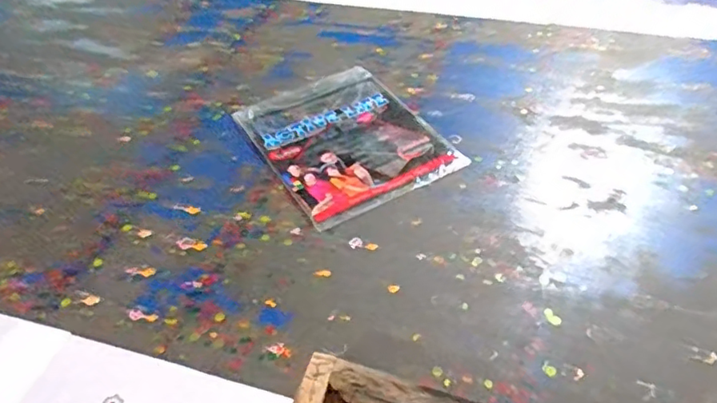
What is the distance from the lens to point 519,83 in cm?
85.2

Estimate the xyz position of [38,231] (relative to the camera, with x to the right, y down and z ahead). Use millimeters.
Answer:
(-383, 36, 694)

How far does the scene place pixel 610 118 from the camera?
2.592 feet

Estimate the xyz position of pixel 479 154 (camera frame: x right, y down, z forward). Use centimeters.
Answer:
(15.7, -6.0, 75.0)

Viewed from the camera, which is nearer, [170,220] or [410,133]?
[170,220]

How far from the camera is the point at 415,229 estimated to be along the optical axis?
668mm

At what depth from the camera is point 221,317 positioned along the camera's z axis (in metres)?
0.596

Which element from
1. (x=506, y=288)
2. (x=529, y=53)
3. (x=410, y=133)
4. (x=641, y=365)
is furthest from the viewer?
(x=529, y=53)

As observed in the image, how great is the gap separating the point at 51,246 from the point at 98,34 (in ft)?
1.588

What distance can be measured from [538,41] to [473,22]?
4.85 inches

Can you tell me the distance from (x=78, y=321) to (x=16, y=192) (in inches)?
9.64

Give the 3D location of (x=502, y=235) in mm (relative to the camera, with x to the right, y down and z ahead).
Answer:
(162, 38, 653)

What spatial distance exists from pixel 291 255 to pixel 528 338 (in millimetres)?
264

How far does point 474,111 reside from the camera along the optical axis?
2.656 feet

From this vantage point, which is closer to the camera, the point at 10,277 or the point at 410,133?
the point at 10,277

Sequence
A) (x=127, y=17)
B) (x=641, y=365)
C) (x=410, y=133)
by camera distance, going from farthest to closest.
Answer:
(x=127, y=17)
(x=410, y=133)
(x=641, y=365)

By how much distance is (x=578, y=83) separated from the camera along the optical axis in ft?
2.782

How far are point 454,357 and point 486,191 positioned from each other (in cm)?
22.9

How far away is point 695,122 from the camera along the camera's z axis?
0.773 metres

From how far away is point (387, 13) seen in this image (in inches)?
40.23

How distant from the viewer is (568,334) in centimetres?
56.2

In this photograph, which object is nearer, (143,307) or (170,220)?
(143,307)

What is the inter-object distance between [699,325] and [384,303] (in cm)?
30.6
